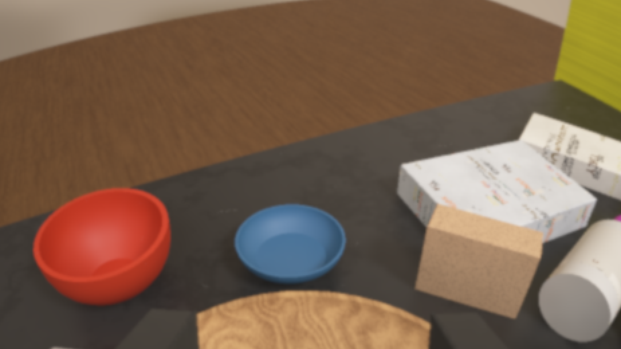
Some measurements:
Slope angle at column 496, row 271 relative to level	90 deg
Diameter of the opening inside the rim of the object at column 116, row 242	9.3 centimetres
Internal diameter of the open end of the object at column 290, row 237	7.7 centimetres
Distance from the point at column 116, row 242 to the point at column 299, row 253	14.7 centimetres
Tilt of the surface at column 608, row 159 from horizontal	0 deg
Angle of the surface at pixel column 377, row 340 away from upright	57 deg
